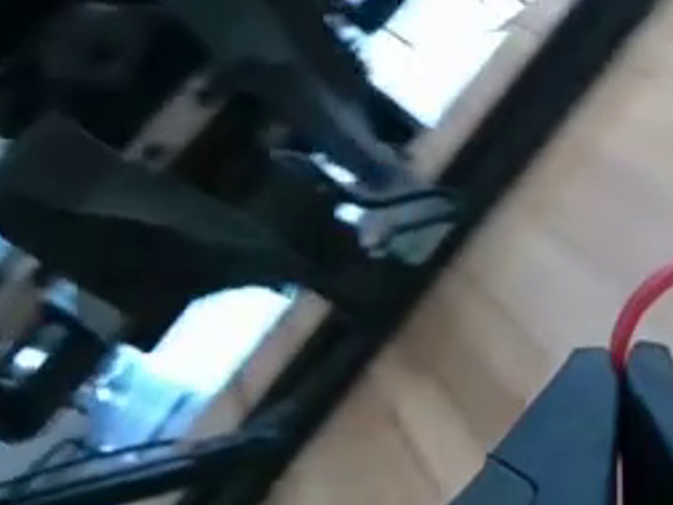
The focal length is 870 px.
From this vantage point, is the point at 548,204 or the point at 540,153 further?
the point at 540,153

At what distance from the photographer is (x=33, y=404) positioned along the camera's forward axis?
0.836 feet

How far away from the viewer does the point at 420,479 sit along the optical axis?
1.730 feet

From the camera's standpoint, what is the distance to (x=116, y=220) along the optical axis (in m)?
0.21

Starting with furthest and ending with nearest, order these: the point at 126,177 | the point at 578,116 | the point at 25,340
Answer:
1. the point at 578,116
2. the point at 25,340
3. the point at 126,177

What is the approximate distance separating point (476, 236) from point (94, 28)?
418 millimetres

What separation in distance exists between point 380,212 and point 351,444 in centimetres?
17.7

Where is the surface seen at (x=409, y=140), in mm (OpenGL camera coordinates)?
(70, 104, -806)

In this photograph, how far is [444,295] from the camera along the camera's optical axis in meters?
0.62

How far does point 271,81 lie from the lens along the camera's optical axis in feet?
0.69

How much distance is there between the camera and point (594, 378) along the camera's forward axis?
0.09 m

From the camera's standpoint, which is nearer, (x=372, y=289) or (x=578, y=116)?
(x=578, y=116)

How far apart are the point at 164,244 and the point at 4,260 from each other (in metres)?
0.05

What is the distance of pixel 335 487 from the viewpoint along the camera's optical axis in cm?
60.0

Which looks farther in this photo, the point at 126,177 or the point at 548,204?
the point at 548,204

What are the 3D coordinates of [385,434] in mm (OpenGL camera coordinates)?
(35, -120, -583)

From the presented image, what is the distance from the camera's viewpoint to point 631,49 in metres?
0.59

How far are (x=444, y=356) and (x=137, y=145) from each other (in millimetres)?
365

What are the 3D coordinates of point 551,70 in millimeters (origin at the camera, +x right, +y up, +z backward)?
(164, 140, -646)

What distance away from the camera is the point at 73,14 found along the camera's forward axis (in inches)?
9.57

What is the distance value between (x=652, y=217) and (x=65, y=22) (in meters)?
0.34

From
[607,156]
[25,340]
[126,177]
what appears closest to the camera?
[126,177]

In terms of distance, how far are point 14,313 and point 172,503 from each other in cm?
52.4
